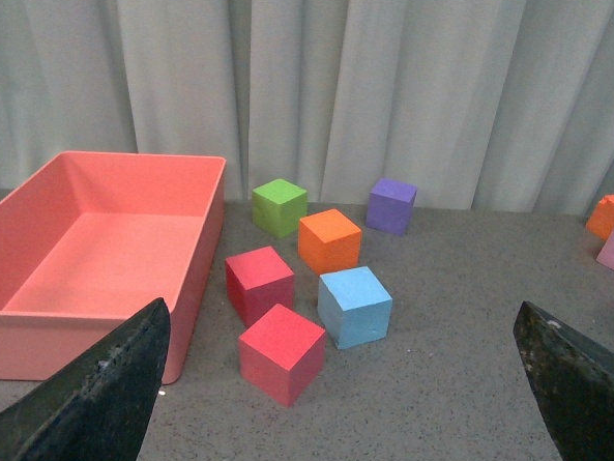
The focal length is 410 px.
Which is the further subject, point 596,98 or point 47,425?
point 596,98

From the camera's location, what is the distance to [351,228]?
54.4 cm

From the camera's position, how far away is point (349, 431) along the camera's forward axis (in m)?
0.366

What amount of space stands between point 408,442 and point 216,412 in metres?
0.174

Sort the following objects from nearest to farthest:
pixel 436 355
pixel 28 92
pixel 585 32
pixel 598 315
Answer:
pixel 436 355
pixel 598 315
pixel 585 32
pixel 28 92

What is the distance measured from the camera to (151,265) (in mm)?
550

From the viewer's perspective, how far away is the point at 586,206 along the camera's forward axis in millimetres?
734

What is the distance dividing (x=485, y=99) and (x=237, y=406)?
1.816 ft

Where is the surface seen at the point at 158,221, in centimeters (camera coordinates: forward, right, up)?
(64.5, -23.2, 1.4)

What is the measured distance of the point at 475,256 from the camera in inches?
24.22

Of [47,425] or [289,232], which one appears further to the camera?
[289,232]

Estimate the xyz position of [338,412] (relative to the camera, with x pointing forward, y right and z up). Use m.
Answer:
(0.382, 0.029, -0.170)

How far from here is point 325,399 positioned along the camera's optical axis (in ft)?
1.289

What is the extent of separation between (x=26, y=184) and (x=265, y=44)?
364mm

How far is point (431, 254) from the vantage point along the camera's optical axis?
24.15 inches

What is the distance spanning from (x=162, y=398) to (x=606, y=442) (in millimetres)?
384

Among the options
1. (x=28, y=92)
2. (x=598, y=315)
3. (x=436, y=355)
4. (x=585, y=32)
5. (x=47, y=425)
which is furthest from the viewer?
(x=28, y=92)

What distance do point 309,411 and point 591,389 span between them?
13.36 inches

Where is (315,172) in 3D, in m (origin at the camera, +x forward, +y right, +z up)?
(0.713, 0.014, 0.099)

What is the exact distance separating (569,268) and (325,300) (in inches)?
15.32

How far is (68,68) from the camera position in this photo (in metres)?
0.596

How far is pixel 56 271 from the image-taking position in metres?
0.530

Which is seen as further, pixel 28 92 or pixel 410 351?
pixel 28 92
